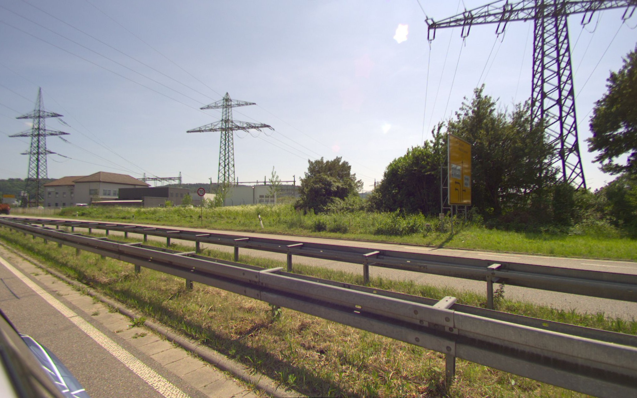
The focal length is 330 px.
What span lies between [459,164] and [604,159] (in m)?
15.5

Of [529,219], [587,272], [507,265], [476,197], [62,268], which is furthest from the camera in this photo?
[476,197]

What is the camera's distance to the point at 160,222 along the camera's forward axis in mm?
35565

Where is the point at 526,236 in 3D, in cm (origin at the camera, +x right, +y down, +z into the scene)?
(1020, 181, 1590)

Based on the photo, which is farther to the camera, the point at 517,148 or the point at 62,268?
the point at 517,148

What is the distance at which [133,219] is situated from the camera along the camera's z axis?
139 feet

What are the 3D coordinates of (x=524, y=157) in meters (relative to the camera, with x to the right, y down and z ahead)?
(14.26, -2.63, 22.35)

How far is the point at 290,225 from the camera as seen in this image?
23026mm

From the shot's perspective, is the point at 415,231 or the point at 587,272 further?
the point at 415,231

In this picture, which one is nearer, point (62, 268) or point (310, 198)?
point (62, 268)

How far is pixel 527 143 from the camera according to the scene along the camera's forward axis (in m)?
21.0

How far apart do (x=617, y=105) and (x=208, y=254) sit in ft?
89.4

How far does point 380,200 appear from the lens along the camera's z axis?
26.7 m

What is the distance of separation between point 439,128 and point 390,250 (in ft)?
47.5

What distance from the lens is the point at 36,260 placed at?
8.57m

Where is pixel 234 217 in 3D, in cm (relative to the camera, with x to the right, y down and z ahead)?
(-801, 186, 3328)

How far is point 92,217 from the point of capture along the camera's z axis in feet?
165

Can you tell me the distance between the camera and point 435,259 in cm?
1068

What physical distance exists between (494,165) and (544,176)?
3488 millimetres

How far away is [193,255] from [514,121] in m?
20.9

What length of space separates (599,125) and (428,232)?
14.6 meters

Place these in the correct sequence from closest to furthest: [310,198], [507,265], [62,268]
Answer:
[62,268]
[507,265]
[310,198]

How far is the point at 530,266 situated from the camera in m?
9.34
